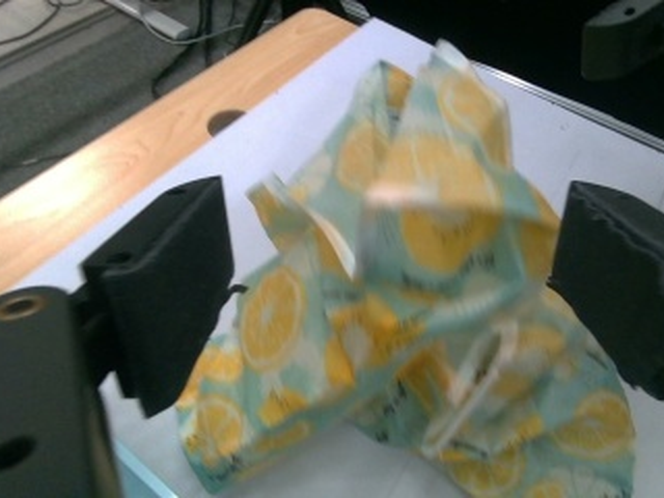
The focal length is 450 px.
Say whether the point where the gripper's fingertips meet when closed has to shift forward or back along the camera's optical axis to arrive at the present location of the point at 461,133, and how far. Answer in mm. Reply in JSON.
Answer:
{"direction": "forward", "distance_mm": 55}

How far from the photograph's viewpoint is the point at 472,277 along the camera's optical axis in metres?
0.162

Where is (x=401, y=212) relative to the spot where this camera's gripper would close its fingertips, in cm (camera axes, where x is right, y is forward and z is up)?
(1.1, 4.3, 0.8)

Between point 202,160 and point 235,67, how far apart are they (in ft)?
0.549

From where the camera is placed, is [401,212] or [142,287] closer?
[142,287]

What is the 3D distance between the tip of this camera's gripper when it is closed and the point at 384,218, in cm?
4.5

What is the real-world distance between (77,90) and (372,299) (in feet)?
4.985

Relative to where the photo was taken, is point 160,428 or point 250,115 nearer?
point 160,428

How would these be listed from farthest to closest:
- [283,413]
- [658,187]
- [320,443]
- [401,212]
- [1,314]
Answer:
[658,187] → [320,443] → [283,413] → [401,212] → [1,314]

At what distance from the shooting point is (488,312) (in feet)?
0.537

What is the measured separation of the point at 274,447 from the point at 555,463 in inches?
6.39

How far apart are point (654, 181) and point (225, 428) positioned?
470 mm

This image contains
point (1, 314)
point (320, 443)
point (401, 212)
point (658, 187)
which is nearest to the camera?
point (1, 314)

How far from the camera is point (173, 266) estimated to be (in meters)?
0.083

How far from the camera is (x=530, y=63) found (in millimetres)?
1277

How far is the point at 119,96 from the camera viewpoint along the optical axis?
138.3 cm

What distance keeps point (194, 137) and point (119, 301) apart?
1.381 ft

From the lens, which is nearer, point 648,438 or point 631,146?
point 648,438

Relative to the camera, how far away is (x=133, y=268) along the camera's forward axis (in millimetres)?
74

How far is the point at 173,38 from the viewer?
1.535 metres

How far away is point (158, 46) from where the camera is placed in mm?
1536

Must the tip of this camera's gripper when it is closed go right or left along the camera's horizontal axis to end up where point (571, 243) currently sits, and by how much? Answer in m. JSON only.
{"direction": "right", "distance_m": 0.041}

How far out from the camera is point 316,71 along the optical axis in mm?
504

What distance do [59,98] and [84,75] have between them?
11.9 centimetres

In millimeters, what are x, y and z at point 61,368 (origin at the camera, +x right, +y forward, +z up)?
(-34, 59, -15)

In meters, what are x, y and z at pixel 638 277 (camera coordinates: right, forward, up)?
(0.055, 0.077, -0.005)

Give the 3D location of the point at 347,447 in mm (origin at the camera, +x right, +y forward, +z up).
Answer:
(10, 290, -128)
